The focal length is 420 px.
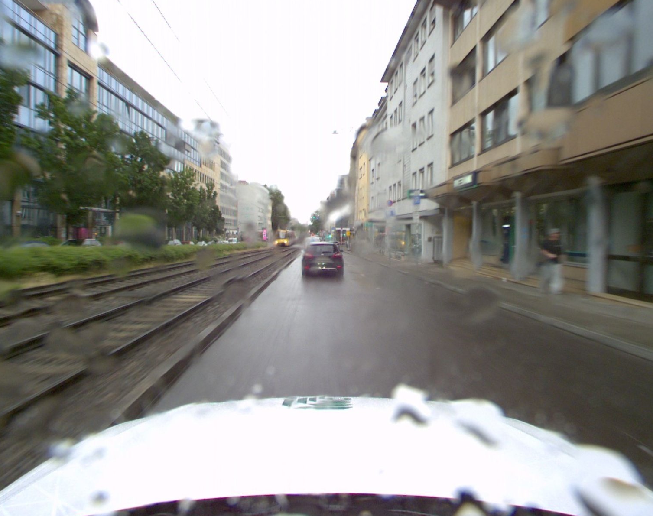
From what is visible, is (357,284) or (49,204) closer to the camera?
(357,284)

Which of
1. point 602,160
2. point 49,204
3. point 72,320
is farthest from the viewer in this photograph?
point 49,204

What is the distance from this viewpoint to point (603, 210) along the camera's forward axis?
976cm

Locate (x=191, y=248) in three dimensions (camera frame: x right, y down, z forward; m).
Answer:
(-9.57, -0.68, 29.15)

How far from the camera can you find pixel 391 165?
3417 cm

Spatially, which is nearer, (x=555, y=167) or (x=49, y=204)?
(x=555, y=167)

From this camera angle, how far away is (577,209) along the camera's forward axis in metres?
13.3

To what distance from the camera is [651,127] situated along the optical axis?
6.91m

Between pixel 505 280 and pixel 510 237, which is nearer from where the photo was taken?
pixel 505 280

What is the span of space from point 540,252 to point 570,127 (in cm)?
310

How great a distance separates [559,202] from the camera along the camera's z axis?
13.4 m

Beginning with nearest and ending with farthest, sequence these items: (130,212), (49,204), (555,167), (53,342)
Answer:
(53,342) < (555,167) < (49,204) < (130,212)

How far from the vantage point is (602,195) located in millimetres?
9754

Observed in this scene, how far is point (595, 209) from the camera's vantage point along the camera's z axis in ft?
32.2

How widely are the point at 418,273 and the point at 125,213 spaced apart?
1233 inches

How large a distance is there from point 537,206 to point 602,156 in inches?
370

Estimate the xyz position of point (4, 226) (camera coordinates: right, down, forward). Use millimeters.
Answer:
(-21231, -2078, 26671)

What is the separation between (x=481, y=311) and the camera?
9044mm

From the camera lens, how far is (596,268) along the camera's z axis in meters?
9.88

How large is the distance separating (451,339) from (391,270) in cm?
1448

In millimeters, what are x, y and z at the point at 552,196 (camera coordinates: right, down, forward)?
(7020, -1933, 13381)

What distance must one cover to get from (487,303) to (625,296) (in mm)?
2680

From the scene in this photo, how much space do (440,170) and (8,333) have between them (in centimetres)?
1846
